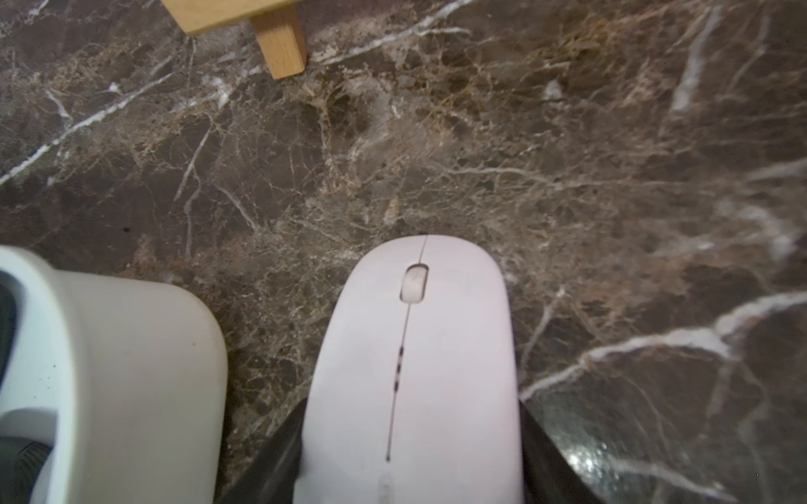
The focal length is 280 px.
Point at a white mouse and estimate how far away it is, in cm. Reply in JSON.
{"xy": [399, 316], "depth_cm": 9.3}
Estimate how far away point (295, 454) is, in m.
0.081
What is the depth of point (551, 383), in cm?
10.8
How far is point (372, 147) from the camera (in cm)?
13.6
